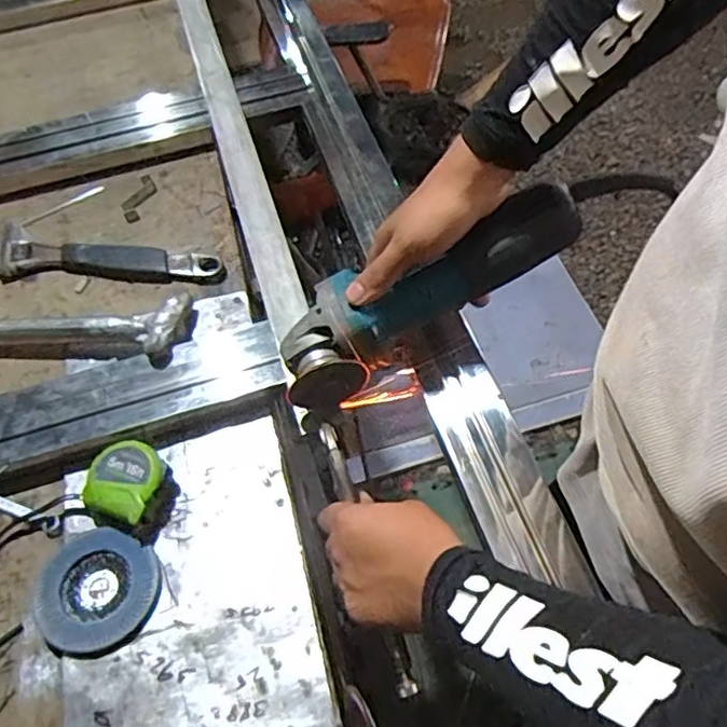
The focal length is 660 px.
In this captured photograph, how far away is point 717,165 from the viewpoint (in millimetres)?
280

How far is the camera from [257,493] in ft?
1.866

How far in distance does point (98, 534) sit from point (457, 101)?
6.263 ft

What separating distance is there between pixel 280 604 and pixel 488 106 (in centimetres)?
40.8

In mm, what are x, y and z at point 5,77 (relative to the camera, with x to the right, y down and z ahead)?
(-488, -391, 875)

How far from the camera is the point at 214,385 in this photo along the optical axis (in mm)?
592

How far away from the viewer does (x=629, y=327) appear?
0.329 metres

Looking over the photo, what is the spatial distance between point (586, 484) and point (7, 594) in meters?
0.473

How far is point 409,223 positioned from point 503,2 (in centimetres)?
231.5

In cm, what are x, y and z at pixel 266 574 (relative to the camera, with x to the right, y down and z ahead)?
(-7.8, 17.0, 53.4)

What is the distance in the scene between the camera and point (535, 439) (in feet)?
4.726

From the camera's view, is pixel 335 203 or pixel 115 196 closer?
pixel 115 196

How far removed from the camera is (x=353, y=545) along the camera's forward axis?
1.599 ft

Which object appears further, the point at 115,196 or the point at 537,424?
the point at 537,424

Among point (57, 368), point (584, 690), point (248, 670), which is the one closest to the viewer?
point (584, 690)

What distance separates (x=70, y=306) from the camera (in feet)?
2.244

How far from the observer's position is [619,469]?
369 millimetres

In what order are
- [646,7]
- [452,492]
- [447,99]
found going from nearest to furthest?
[646,7], [452,492], [447,99]

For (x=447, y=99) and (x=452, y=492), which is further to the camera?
(x=447, y=99)

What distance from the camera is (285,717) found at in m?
0.475

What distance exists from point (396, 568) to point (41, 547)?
11.99 inches

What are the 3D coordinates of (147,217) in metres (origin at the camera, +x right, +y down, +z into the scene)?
(-0.249, -0.168, 0.745)

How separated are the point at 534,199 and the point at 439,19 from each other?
1.460 meters
